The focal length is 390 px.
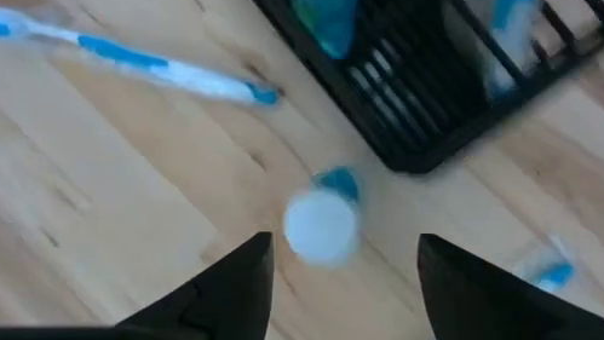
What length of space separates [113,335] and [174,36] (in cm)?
21.3

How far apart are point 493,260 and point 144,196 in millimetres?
192

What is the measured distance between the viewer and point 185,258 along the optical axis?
22.5 centimetres

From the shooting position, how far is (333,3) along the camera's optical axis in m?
0.145

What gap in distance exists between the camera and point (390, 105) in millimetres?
186

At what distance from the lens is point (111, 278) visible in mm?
235

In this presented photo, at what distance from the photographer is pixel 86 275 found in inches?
9.38

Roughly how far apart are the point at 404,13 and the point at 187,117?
0.413ft

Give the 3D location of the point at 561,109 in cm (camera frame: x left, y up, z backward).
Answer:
(-12.3, 2.9, -18.4)

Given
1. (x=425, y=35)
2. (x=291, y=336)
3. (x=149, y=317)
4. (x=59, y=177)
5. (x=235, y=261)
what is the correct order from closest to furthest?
(x=149, y=317)
(x=235, y=261)
(x=425, y=35)
(x=291, y=336)
(x=59, y=177)

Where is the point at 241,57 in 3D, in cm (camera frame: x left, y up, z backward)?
(3.2, 6.0, -21.4)

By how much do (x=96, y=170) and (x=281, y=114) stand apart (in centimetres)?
11.7

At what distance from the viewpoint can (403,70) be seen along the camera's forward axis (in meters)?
0.185

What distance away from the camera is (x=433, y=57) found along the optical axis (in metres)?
0.183

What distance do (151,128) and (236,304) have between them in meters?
0.179

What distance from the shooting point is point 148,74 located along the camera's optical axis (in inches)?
8.61

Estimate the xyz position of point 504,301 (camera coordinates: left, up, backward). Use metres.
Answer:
(-0.035, -0.023, -0.066)

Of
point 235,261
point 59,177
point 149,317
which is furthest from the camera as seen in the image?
point 59,177

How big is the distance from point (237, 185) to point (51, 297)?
0.143 meters

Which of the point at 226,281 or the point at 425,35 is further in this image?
the point at 425,35

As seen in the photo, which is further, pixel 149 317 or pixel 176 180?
pixel 176 180

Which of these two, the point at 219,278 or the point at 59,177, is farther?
the point at 59,177

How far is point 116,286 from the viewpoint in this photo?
0.235m
